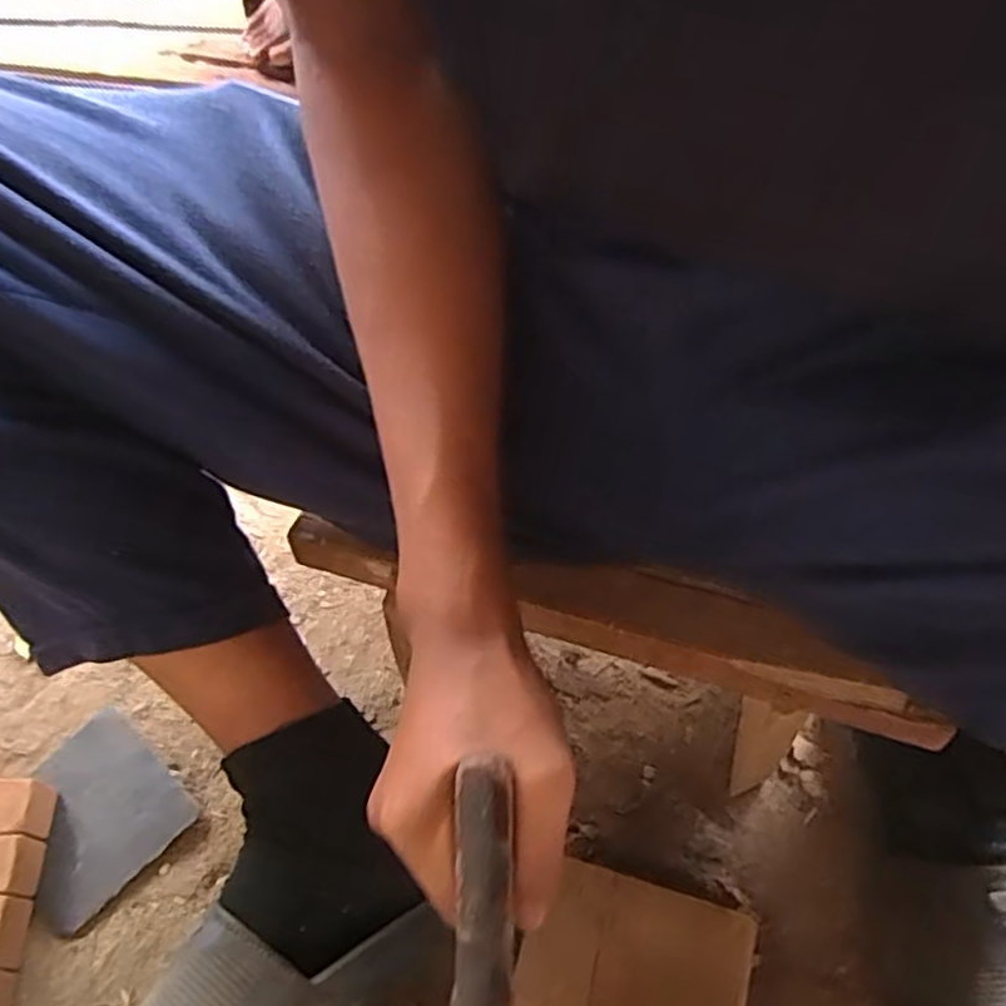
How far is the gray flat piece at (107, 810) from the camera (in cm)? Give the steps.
Edge pixels: (37, 916), (181, 778)
Physical span ≈ 13.3 cm
Apparent span = √((181 - 37)² + (916 - 778)²) = 199 px
Focal length ≈ 790 px
Depth = focal length · physical span / apparent span = 790 · 13.3 / 199 = 52.8 cm
